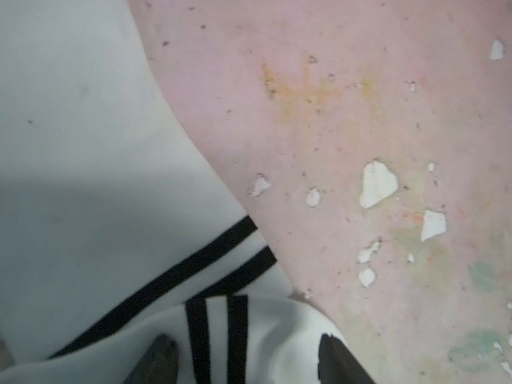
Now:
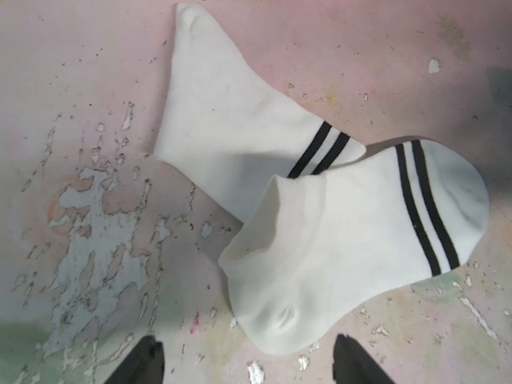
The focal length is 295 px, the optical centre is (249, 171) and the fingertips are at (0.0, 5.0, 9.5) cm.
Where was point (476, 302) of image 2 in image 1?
out of view
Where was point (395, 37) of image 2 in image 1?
[455, 1]
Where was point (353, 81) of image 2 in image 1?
[398, 61]
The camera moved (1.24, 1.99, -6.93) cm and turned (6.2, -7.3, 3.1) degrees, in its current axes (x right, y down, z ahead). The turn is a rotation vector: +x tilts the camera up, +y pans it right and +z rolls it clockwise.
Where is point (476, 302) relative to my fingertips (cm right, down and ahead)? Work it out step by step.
In image 1: out of view, so can't triangulate
Depth by eye ~ 18.9 cm
Right of the camera ~ 14.6 cm
Down from the camera ~ 7.8 cm
Offset = (right, down, depth) - fingertips = (14.6, 7.8, 18.9) - (0.0, 5.0, 9.5) = (14.6, 2.8, 9.4) cm
Between the fingers? no
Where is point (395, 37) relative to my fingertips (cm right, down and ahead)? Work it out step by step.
In image 1: (455, 1)
Lens distortion: small
With the camera's turn undone = (455, 1) rotated by (-6.2, 7.3, -3.1) degrees = (492, 15)
Disparity in x = 492 - 395 = 97 px
Pixels from centre = 492 - 249 = 243 px
Depth = (focal length * move right - pixels from centre * move ahead) / disparity = (295 * 1.24 - 243 * (-6.93)) / 97 = (365.8 - (-1683.99)) / 97 = 2049.79 / 97 = 21.1 cm
Right of the camera ~ 10.5 cm
Down from the camera ~ -9.0 cm
Offset = (right, down, depth) - fingertips = (10.5, -9.0, 21.1) - (0.0, 5.0, 9.5) = (10.5, -14.0, 11.6) cm
Between the fingers? no
